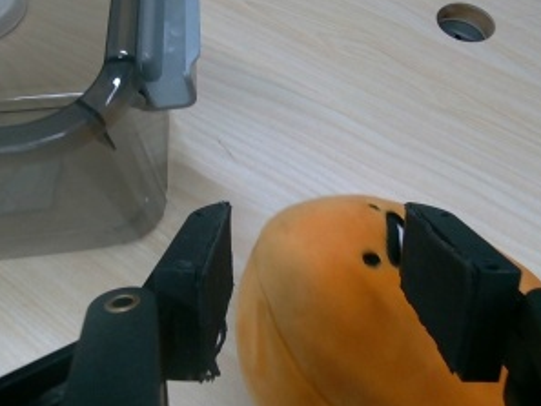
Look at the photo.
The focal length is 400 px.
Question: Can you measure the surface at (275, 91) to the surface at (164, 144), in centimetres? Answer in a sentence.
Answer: A string stretched from the surface at (275, 91) to the surface at (164, 144) would measure 9.4 cm.

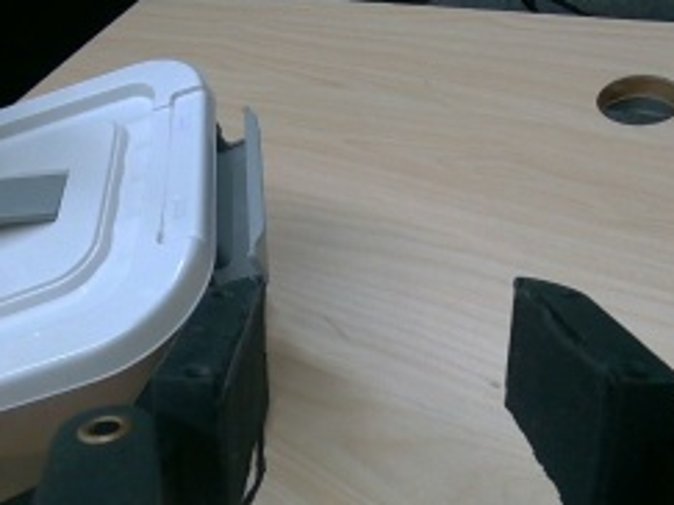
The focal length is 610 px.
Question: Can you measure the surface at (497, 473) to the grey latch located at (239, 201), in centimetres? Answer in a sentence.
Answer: A string stretched from the surface at (497, 473) to the grey latch located at (239, 201) would measure 15.9 cm.

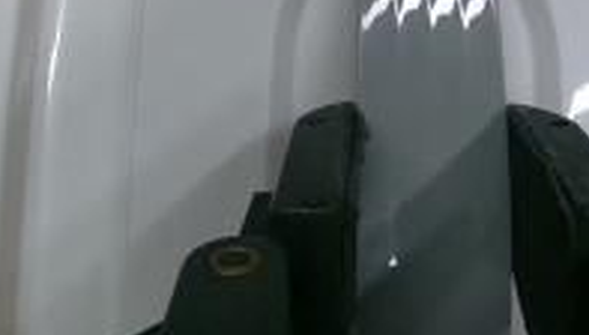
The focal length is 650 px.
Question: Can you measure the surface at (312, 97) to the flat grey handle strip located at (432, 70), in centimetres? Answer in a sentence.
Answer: A string stretched from the surface at (312, 97) to the flat grey handle strip located at (432, 70) would measure 2.0 cm.

